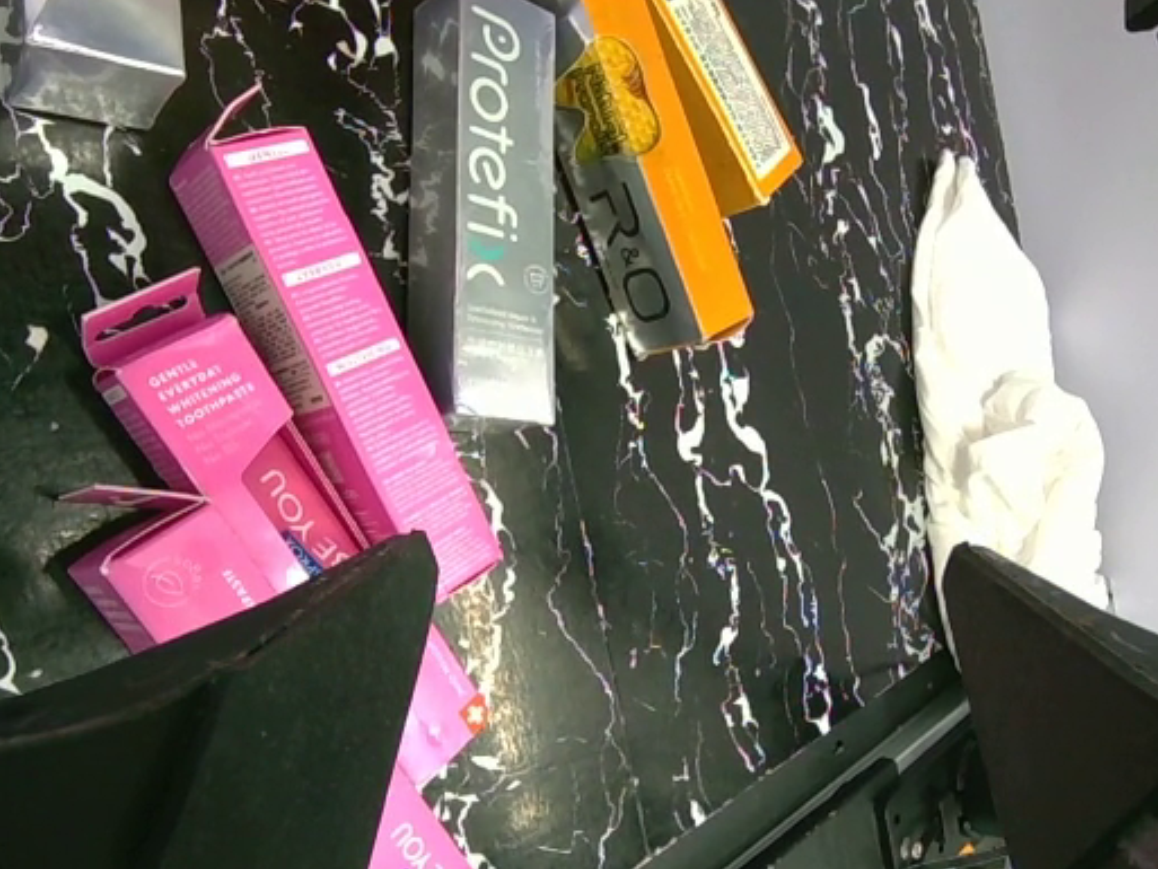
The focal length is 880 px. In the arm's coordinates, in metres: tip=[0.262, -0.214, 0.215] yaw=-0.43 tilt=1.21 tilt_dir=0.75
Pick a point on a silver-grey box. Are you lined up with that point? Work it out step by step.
Silver-grey box: pixel (484, 179)
Going straight down, the gripper lands at: (256, 581)
Gap right in the picture ≈ 0.051 m
Gap up in the picture ≈ 0.148 m
Picture right, in the arm's axes = (cos(yaw), sin(yaw)) = (cos(-0.43), sin(-0.43)) = (0.909, -0.417)
Picture up, in the arm's axes = (-sin(yaw), cos(yaw)) = (0.417, 0.909)
Move = gap right × picture right + gap up × picture up = 0.051 × (0.909, -0.417) + 0.148 × (0.417, 0.909) = (0.108, 0.113) m
Target = tip + move = (0.262, -0.214) + (0.108, 0.113) = (0.370, -0.101) m
Distance to move = √(0.108² + 0.113²) = 0.156 m
Lined up (within 0.02 m)? 0.156 ≥ 0.02, so no
